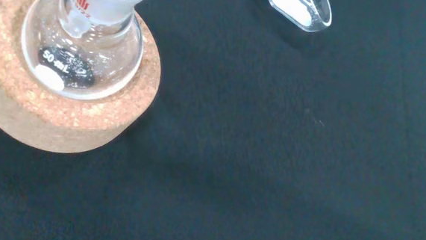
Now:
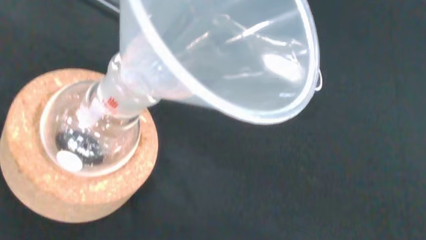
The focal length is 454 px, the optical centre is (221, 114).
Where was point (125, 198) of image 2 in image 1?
[124, 126]
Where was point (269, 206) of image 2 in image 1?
[274, 147]
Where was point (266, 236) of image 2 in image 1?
[271, 179]
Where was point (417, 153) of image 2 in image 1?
[420, 101]
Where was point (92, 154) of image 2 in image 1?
[83, 73]
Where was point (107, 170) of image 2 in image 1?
[102, 92]
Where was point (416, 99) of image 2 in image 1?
[420, 45]
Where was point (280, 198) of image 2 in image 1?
[285, 139]
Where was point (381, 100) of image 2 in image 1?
[386, 44]
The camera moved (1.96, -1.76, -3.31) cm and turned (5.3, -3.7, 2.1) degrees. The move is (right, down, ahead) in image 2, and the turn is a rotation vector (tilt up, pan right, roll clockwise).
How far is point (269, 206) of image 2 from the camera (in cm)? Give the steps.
Match in image 1: (274, 147)
Lens distortion: small
Corrected for the turn = (274, 147) rotated by (-5.3, 3.7, -2.1) degrees = (307, 188)
Disparity in x = 307 - 269 = 38 px
Pixels from centre = 307 - 221 = 86 px
Depth = (focal length * move right - pixels from centre * move ahead) / disparity = (454 * 1.96 - 86 * (-3.31)) / 38 = (889.84 - (-284.66)) / 38 = 1174.5 / 38 = 30.9 cm
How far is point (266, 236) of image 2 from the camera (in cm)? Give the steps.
Match in image 1: (271, 179)
Lens distortion: small
Corrected for the turn = (271, 179) rotated by (-5.3, 3.7, -2.1) degrees = (305, 221)
Disparity in x = 305 - 266 = 39 px
Pixels from centre = 305 - 221 = 84 px
Depth = (focal length * move right - pixels from centre * move ahead) / disparity = (454 * 1.96 - 84 * (-3.31)) / 39 = (889.84 - (-278.04)) / 39 = 1167.88 / 39 = 29.9 cm
